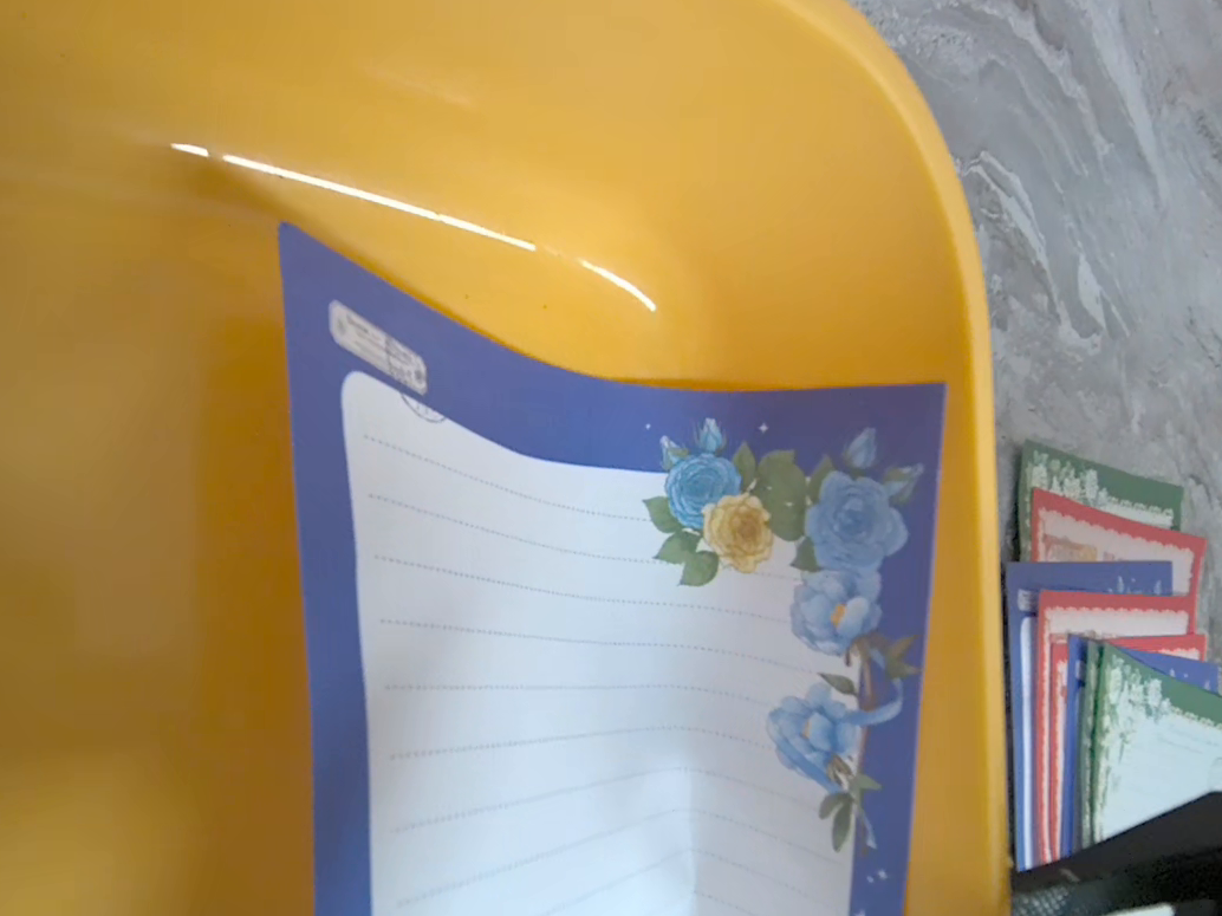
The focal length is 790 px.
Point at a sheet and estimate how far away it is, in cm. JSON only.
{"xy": [617, 578], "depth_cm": 17.5}
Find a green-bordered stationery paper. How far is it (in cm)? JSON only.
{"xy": [1105, 489], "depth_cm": 34.6}
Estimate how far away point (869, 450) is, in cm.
16.1
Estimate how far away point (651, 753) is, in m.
0.179
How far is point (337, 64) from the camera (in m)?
0.120
